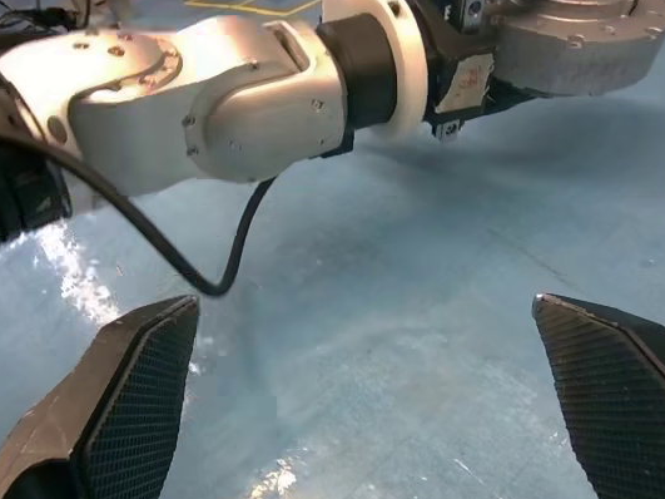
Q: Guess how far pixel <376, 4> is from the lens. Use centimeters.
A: 20.3 cm
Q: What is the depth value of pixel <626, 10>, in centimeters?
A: 21.4 cm
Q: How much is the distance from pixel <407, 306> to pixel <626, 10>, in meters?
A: 0.157 m
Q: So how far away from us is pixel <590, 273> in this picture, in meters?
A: 0.232 m
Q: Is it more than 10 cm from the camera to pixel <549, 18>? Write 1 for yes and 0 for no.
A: 1
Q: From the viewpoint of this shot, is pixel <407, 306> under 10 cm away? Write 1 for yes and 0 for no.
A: 0
